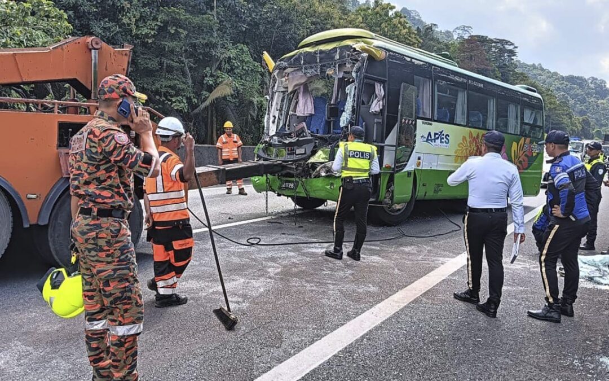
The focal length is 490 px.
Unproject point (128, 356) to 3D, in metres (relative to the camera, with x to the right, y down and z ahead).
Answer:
(-1.01, 0.96, 2.81)

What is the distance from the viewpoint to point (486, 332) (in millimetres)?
4137

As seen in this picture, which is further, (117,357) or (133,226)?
(133,226)

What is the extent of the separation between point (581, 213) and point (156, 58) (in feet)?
51.4

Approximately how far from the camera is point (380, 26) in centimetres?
3206

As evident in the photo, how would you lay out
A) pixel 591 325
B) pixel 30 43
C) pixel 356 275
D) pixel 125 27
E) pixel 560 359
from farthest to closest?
pixel 125 27, pixel 30 43, pixel 356 275, pixel 591 325, pixel 560 359

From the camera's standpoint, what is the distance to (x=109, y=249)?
8.98 feet

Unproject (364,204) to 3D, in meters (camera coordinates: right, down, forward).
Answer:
(0.80, 0.19, 6.48)

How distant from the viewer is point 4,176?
4.68 metres

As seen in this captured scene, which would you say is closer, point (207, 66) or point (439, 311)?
point (439, 311)

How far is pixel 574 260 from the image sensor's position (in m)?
4.61

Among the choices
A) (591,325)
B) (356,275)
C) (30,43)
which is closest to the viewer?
(591,325)

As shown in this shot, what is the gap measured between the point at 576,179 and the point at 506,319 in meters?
1.46

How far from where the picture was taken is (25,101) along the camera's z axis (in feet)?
15.6

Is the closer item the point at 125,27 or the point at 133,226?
the point at 133,226

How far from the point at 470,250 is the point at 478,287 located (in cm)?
39

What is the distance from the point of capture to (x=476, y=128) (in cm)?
1048

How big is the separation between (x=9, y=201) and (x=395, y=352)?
12.9 ft

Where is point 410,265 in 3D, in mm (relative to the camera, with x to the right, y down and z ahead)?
(1363, 959, 6273)

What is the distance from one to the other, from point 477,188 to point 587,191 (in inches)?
109

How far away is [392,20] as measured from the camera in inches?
1265

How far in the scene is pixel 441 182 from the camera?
9.83m

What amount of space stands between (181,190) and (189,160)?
76 centimetres
